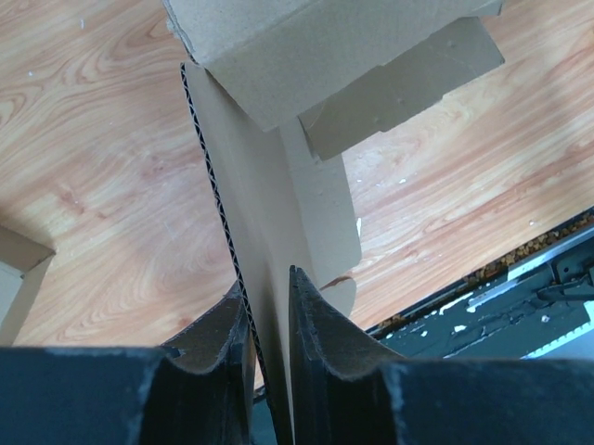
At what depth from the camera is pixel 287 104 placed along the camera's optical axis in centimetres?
16.6

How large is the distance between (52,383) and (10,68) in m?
0.415

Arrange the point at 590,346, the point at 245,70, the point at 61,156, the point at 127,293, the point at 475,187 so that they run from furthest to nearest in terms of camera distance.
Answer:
the point at 590,346 > the point at 475,187 > the point at 127,293 > the point at 61,156 > the point at 245,70

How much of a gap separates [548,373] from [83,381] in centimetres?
3.9

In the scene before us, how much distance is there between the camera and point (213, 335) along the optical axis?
0.271 ft

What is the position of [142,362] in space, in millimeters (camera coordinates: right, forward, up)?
(-13, 33, -12)

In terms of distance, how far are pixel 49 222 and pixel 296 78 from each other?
333 mm

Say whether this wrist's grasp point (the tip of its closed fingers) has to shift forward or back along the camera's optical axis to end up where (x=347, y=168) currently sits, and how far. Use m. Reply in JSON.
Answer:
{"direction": "forward", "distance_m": 0.264}

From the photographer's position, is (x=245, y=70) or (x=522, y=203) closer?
(x=245, y=70)

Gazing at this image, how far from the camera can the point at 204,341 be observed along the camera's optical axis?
0.260 ft

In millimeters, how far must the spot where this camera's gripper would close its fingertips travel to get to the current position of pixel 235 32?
85

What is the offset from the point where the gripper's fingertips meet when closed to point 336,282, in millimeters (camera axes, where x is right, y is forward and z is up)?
(51, 293, -47)

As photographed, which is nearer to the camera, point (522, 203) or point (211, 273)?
point (211, 273)

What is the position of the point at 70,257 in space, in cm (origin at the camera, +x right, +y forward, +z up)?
(-22.9, 39.1, -3.5)

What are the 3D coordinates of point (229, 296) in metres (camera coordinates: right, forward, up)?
(-0.019, 0.109, -0.020)

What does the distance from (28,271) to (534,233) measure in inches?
20.49

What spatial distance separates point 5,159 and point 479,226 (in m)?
0.488

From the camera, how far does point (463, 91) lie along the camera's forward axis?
1.349 ft

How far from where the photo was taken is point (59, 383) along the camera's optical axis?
0.031 meters

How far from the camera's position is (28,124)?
0.354 metres

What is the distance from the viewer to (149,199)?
38.9 cm

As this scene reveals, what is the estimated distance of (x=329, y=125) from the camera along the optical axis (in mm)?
384

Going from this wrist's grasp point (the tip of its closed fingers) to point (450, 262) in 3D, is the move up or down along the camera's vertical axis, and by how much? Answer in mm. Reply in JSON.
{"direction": "down", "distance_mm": 27}

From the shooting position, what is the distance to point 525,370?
0.113 feet

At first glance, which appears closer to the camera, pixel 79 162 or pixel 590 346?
pixel 79 162

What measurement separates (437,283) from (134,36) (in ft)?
1.318

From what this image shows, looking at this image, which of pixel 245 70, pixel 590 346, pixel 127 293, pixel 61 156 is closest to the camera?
pixel 245 70
